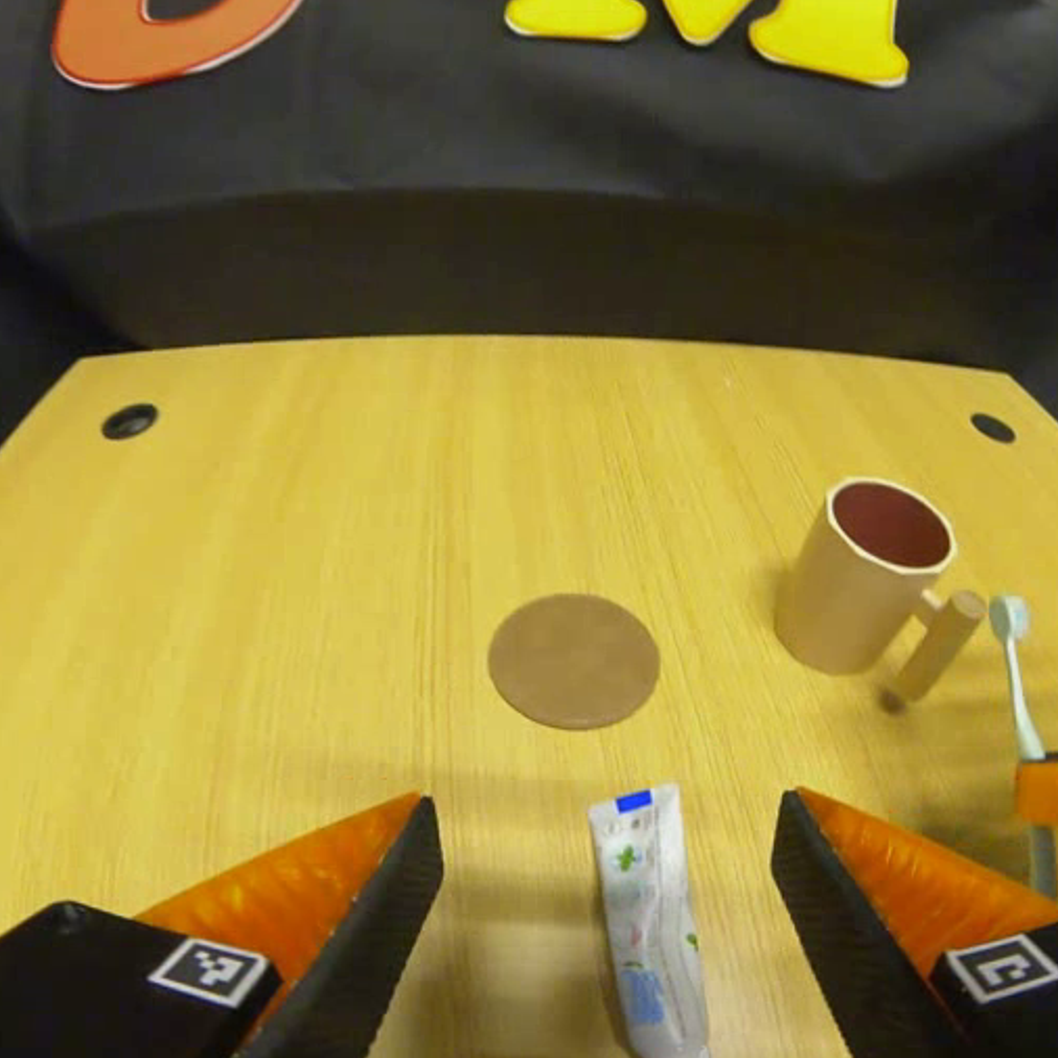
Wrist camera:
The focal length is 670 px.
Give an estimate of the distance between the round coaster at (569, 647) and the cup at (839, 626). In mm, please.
~142 millimetres
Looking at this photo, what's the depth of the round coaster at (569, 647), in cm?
~35.1 centimetres
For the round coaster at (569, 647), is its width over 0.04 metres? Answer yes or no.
yes
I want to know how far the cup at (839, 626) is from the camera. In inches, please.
~12.9 inches
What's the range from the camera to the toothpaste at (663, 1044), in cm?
~18.6 centimetres
